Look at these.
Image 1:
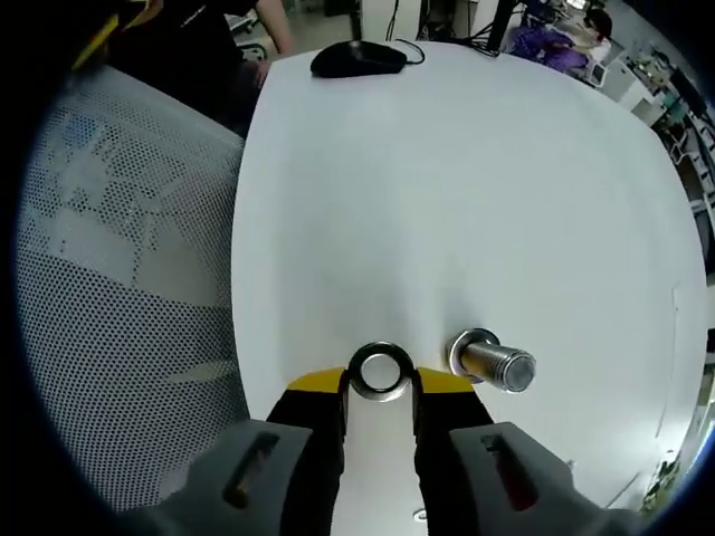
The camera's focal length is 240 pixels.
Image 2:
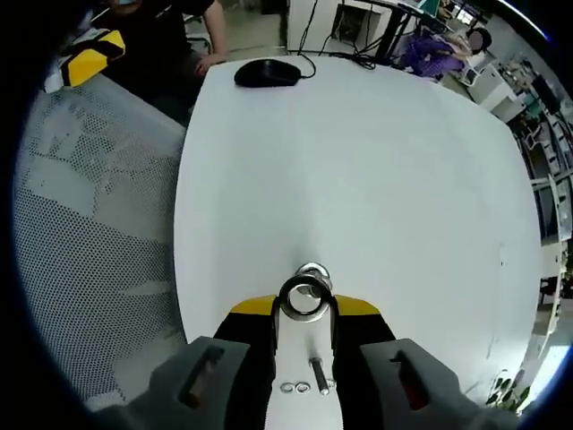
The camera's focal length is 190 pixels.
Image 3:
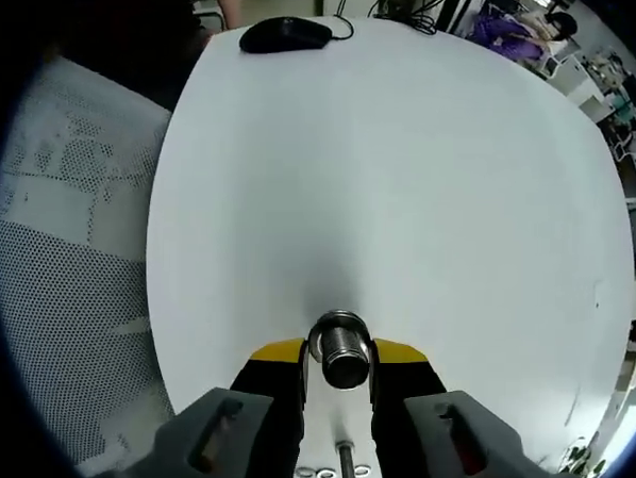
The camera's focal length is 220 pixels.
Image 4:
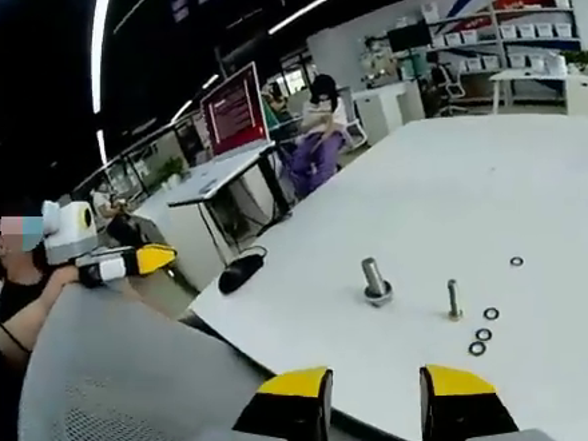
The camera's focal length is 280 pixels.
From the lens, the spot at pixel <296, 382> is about 8.8 cm away.
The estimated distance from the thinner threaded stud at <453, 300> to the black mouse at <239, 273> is 41.7 cm.
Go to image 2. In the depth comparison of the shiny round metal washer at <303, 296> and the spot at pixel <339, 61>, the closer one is the shiny round metal washer at <303, 296>.
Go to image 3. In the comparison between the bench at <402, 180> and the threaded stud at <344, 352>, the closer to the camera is the threaded stud.
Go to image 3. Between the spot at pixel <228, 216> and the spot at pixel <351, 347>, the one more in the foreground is the spot at pixel <351, 347>.
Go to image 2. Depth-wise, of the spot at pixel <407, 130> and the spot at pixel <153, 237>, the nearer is the spot at pixel <153, 237>.
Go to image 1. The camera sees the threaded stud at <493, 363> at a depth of 8.9 cm.
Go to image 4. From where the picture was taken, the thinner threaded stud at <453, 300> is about 26.2 cm away.
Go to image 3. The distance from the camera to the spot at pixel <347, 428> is 13.1 cm.
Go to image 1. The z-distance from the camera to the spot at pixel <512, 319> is 14.6 cm.
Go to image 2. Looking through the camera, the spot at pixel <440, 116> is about 28.8 cm away.
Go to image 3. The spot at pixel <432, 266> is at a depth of 15.1 cm.
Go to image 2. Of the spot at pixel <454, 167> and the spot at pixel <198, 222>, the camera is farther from the spot at pixel <454, 167>.
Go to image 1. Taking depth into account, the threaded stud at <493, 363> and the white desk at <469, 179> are 14.3 cm apart.
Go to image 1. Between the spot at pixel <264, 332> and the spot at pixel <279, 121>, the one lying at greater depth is the spot at pixel <279, 121>.
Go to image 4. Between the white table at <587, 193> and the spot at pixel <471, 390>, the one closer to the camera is the spot at pixel <471, 390>.
